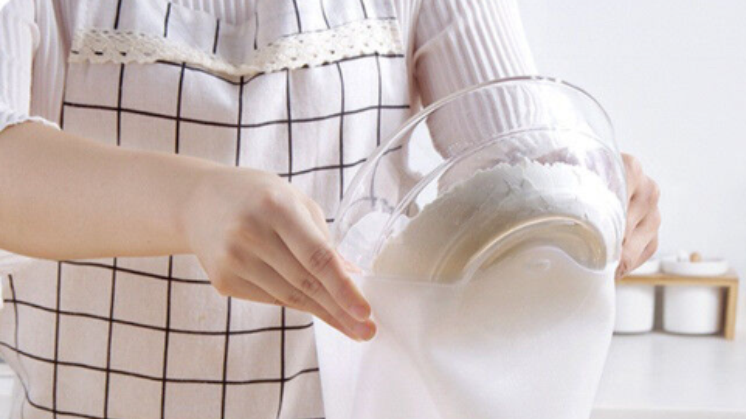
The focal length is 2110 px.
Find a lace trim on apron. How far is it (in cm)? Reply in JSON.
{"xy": [256, 62], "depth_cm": 141.5}
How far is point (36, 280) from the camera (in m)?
1.459
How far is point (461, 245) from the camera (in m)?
1.016
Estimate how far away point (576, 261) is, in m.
1.044
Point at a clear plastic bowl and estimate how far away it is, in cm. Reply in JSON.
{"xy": [495, 204], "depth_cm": 101.5}
